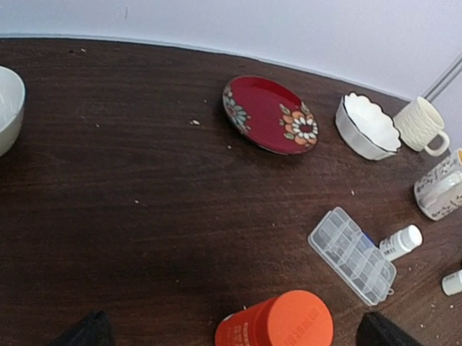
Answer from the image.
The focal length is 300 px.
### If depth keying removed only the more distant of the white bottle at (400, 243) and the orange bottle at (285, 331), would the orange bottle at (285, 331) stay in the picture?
yes

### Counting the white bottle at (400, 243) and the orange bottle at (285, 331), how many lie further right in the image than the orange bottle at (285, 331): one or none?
one

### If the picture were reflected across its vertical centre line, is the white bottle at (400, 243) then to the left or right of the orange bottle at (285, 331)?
left

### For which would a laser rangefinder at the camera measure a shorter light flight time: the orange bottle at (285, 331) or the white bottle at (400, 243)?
the orange bottle

